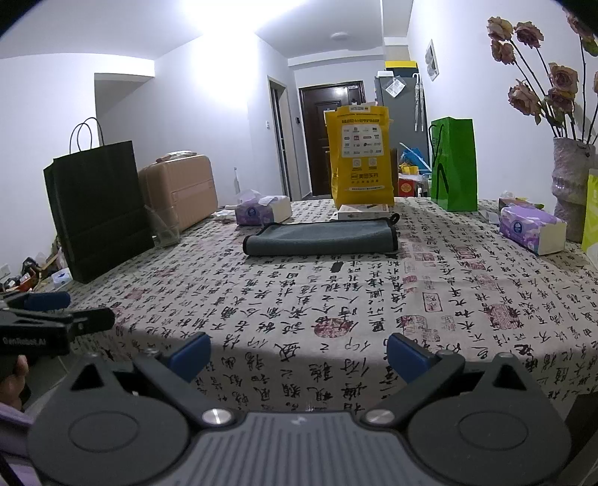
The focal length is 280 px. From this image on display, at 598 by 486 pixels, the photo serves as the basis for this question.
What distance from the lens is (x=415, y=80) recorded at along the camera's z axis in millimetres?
2458

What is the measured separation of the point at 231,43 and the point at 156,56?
45.11 inches

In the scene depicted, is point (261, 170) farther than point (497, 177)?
Yes

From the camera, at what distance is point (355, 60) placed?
3717 millimetres

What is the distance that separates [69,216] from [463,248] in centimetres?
85.3

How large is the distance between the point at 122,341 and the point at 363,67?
5.149 meters

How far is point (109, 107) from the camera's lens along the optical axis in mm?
2974

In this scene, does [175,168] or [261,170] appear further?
[261,170]

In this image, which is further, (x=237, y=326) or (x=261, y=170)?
(x=261, y=170)

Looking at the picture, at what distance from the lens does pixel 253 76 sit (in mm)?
2799

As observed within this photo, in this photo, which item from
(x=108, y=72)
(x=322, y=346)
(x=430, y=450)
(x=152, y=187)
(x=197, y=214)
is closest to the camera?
(x=430, y=450)

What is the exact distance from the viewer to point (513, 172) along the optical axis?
87.4 centimetres

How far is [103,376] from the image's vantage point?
6.1cm

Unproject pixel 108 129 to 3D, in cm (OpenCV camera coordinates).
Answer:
(-297.7, -217.6, 313.5)

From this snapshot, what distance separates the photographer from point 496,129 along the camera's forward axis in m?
0.959

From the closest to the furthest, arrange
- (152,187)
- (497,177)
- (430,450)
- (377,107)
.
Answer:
1. (430,450)
2. (377,107)
3. (152,187)
4. (497,177)

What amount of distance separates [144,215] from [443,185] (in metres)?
0.859

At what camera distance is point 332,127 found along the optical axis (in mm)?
746

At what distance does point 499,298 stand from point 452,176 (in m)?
0.484

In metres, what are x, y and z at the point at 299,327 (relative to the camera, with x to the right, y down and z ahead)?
(-0.001, 0.066, 0.317)

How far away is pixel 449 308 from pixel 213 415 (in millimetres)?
319

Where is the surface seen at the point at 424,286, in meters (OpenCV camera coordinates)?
(0.170, 0.023, 0.354)

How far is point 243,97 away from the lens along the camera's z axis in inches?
104.78
